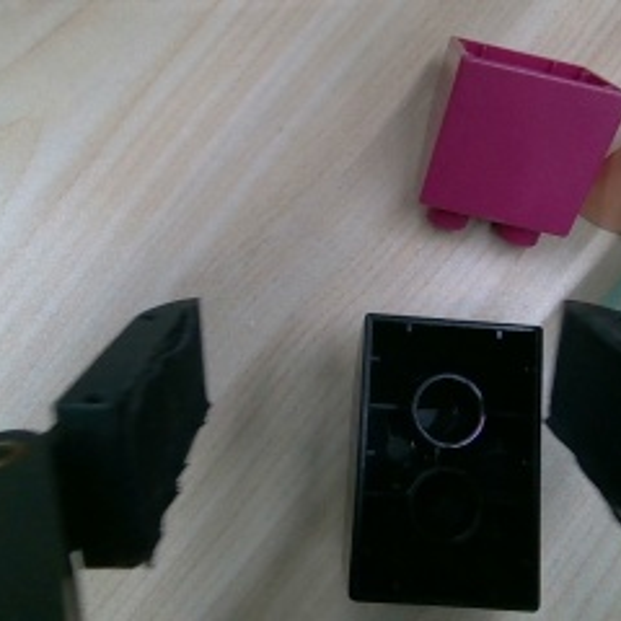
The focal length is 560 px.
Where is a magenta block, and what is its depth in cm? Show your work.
Location: (526, 109)
Edge pixels: (438, 130), (597, 166)
Apparent size = sqrt((597 - 438)^2 + (166 - 130)^2) = 163 px
Real size: about 3.1 cm
Depth = focal length * real size / apparent size = 560 * 3.1 / 163 = 10.7 cm
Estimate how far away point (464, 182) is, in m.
0.111
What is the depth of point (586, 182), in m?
0.108
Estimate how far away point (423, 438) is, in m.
0.097
